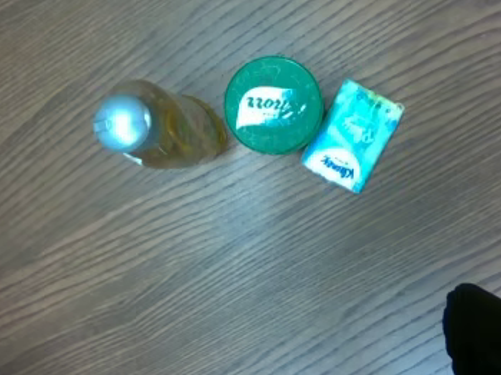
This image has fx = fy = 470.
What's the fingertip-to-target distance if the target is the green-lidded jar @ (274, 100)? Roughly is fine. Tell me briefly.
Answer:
8 inches in a straight line.
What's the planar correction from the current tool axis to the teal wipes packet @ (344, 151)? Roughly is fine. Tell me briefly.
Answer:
Move 4 inches to the right and 3 inches down.
